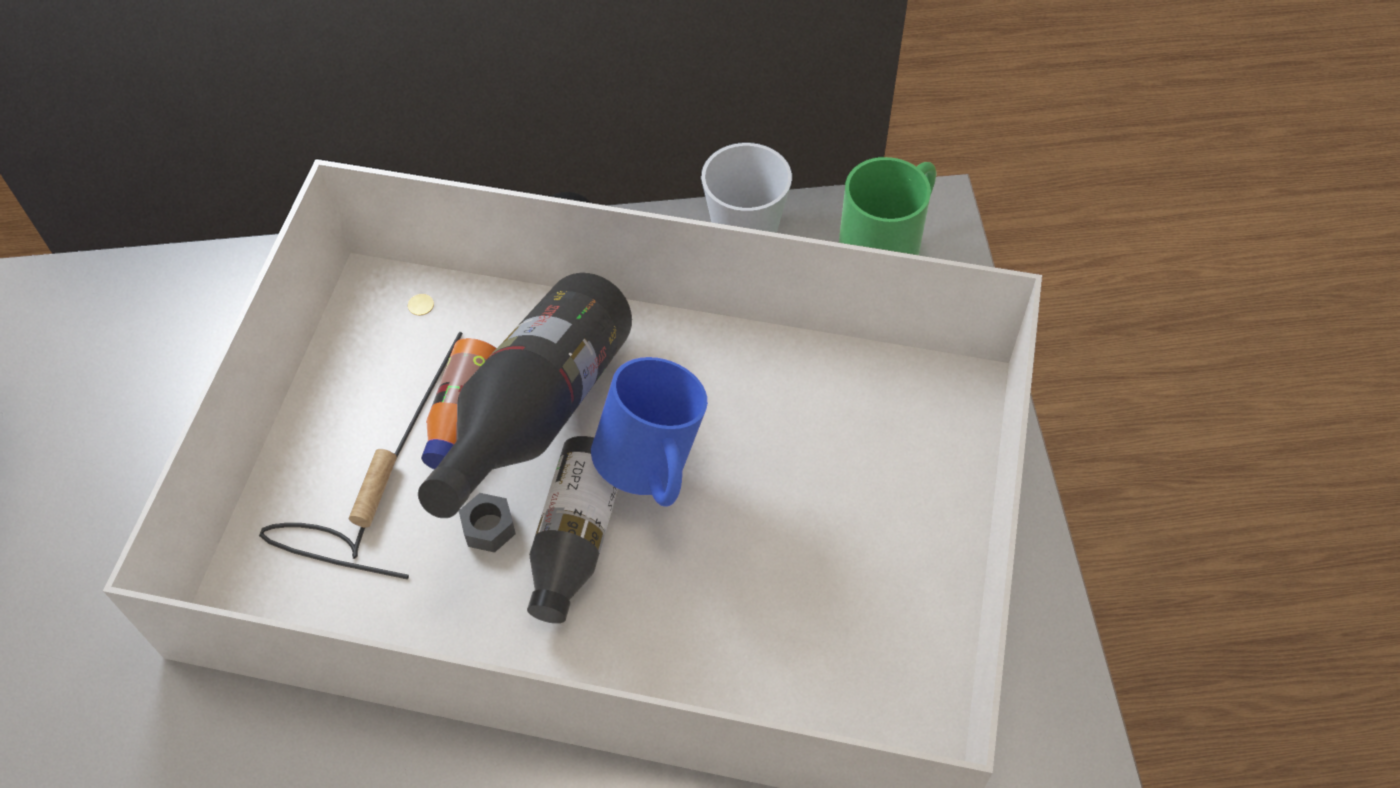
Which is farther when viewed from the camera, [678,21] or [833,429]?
[678,21]

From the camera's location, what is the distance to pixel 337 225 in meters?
1.186

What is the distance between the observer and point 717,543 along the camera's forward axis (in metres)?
1.063

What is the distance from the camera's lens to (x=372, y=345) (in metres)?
1.169

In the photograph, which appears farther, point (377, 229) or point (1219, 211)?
point (1219, 211)

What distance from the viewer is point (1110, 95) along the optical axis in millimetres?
2227

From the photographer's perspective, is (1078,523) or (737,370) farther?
(1078,523)

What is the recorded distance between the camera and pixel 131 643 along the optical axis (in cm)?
102.5

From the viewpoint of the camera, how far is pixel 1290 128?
7.161 feet

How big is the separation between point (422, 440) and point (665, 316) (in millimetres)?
235

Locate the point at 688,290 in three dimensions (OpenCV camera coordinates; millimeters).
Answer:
(-10, -89, 1164)

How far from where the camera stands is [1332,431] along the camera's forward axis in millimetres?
1873

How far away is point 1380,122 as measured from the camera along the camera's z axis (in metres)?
2.188

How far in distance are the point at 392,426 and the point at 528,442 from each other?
21.3 centimetres

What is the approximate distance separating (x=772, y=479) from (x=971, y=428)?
0.564 feet

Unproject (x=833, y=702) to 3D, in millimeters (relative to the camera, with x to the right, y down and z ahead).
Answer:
(98, 226, 991)

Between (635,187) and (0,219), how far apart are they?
3.547 feet
